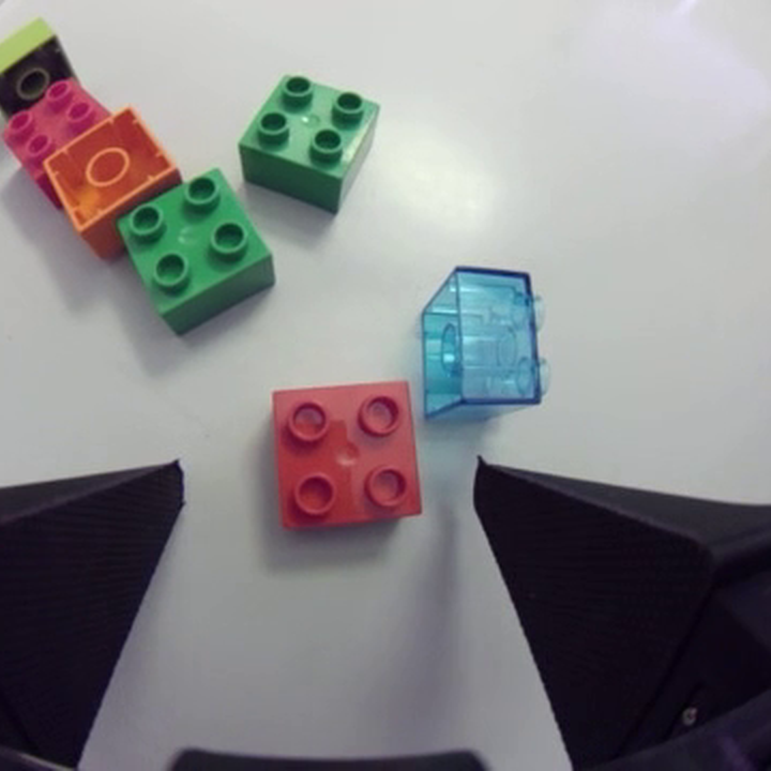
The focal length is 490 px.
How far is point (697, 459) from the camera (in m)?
0.129
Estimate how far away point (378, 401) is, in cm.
11.1
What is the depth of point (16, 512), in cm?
5.2
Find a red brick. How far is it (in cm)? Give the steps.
Position in the image: (348, 440)
Edges: (276, 461), (414, 448)
Apparent size = √((414 − 276)² + (461 − 448)²) = 139 px
Physical size ≈ 3.2 cm
Depth = focal length × physical size ÷ apparent size = 490 × 3.2 ÷ 139 = 11.3 cm
